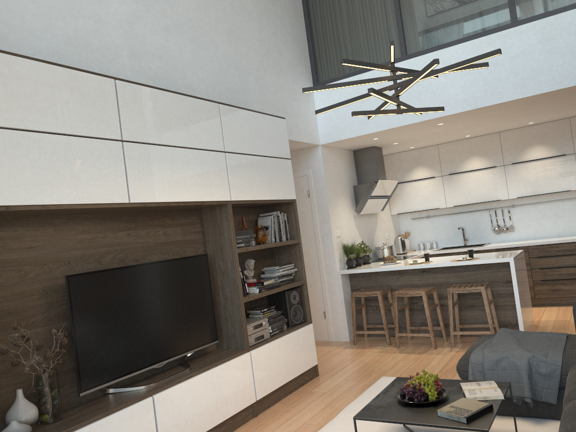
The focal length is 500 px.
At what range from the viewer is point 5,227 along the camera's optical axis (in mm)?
2750

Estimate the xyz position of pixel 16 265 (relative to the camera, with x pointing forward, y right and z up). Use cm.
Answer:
(277, -151, -28)

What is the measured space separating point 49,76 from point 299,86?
351 centimetres

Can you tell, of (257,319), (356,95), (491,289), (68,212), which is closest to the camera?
(68,212)

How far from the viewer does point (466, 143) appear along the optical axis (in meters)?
7.18

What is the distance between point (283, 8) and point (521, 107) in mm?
2879

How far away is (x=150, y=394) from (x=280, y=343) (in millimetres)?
1424

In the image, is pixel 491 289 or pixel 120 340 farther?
pixel 491 289

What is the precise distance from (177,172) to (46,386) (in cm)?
153

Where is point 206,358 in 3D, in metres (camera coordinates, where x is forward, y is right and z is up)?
(3.77, -0.62, -1.07)

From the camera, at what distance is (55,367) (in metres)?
2.89

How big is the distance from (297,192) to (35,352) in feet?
13.4

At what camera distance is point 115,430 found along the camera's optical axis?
278 centimetres

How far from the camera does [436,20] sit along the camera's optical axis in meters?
5.35

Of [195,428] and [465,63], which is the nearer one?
[465,63]

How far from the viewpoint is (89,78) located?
116 inches

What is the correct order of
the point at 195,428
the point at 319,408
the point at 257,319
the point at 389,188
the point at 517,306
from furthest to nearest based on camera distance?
the point at 389,188 > the point at 517,306 > the point at 257,319 > the point at 319,408 > the point at 195,428

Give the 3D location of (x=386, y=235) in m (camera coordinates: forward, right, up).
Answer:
(7.54, 1.49, -0.30)

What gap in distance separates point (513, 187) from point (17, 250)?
20.3 ft

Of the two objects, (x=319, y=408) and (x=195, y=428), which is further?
(x=319, y=408)

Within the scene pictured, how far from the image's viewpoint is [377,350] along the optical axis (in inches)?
212

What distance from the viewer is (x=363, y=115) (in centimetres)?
282

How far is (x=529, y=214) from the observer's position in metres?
7.07
